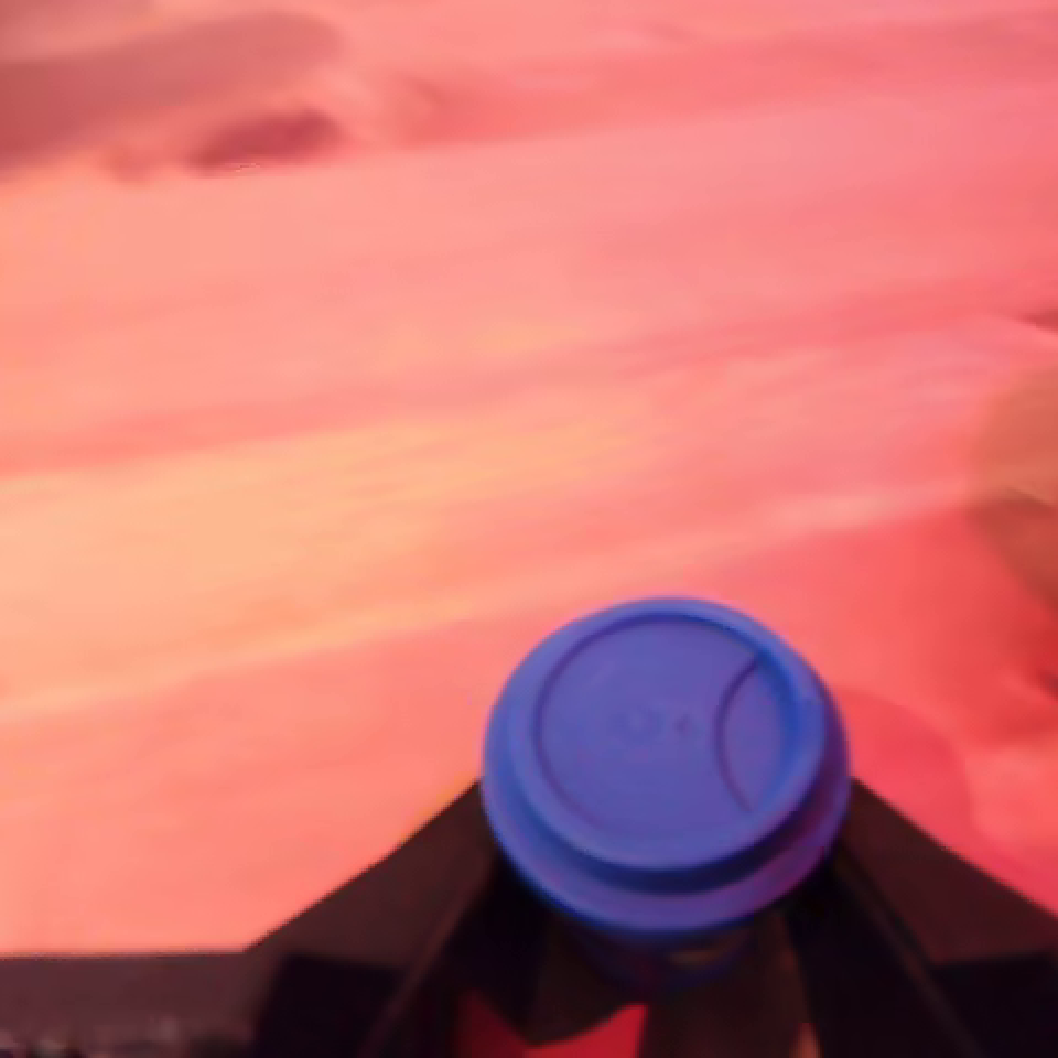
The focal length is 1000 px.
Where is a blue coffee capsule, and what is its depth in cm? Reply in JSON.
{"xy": [664, 752], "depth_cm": 9.0}
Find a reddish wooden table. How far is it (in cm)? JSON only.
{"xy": [349, 444], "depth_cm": 17.6}
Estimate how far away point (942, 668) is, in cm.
15.0
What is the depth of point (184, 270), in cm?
20.6
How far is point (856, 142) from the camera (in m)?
0.25
